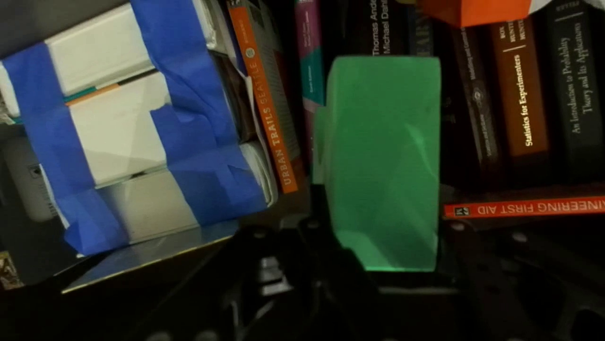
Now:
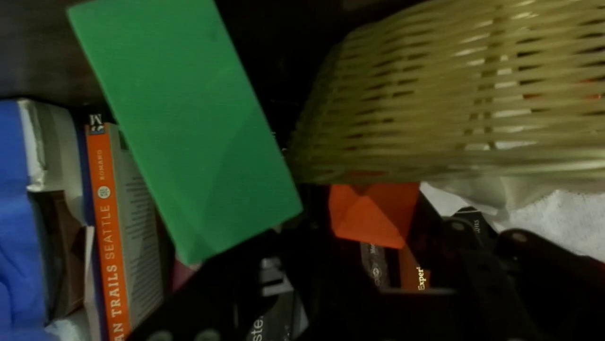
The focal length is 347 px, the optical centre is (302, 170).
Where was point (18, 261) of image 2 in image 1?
[211, 101]
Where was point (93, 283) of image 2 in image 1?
[257, 120]
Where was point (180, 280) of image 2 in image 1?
[312, 125]
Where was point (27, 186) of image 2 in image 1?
[206, 44]
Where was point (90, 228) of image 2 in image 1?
[248, 78]
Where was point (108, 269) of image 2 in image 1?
[264, 111]
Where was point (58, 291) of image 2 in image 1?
[239, 121]
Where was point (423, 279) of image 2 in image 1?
[525, 93]
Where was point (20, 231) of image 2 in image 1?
[208, 79]
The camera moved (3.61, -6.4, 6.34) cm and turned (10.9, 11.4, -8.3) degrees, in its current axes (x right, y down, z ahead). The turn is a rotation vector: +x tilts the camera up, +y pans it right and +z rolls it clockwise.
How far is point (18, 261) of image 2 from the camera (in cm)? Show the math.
Same point in image 1: (211, 101)
Lens distortion: small
Without the rotation = (211, 101) rotated by (-10.9, -11.4, 8.3) degrees = (142, 147)
Disparity in x = 142 - 18 = 124 px
Pixels from centre = 142 - 302 = -160 px
Depth = (focal length · move right - pixels from centre · move ahead) / disparity = (347 · 3.61 - (-160) · 6.34) / 124 = (1252.67 - (-1014.4)) / 124 = 2267.07 / 124 = 18.3 cm
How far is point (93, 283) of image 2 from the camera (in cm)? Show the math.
Same point in image 1: (257, 120)
Lens distortion: small
Without the rotation = (257, 120) rotated by (-10.9, -11.4, 8.3) degrees = (188, 174)
Disparity in y = 174 - 283 = -109 px
Pixels from centre = 174 - 170 = 4 px
Depth = (focal length · move down - pixels from centre · move ahead) / disparity = (347 · (-6.4) - 4 · 6.34) / (-109) = (-2220.8 - 25.36) / (-109) = -2246.16 / (-109) = 20.6 cm
